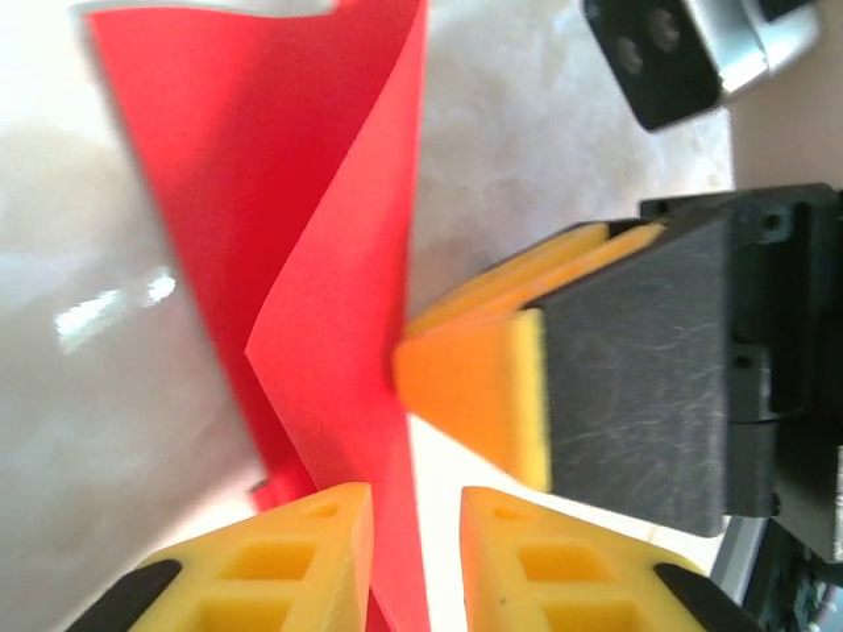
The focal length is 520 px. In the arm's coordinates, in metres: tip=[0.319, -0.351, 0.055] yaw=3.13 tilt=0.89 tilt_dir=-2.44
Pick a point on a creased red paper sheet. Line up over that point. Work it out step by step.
Creased red paper sheet: at (273, 128)
Going straight down, the gripper lands at: (314, 477)
Offset right in the picture ≈ -0.013 m
Offset up in the picture ≈ 0.079 m
Picture right, in the arm's axes = (cos(yaw), sin(yaw)) = (cos(3.13), sin(3.13)) = (-1.000, 0.012)
Picture up, in the arm's axes = (-sin(yaw), cos(yaw)) = (-0.012, -1.000)
Move = offset right × picture right + offset up × picture up = -0.013 × (-1.000, 0.012) + 0.079 × (-0.012, -1.000) = (0.012, -0.079) m
Goal = tip + move = (0.319, -0.351) + (0.012, -0.079) = (0.331, -0.430) m
Distance to move = √(0.012² + (-0.079)²) = 0.080 m
Lined up before moving (within 0.02 m)? 0.080 ≥ 0.02, so no
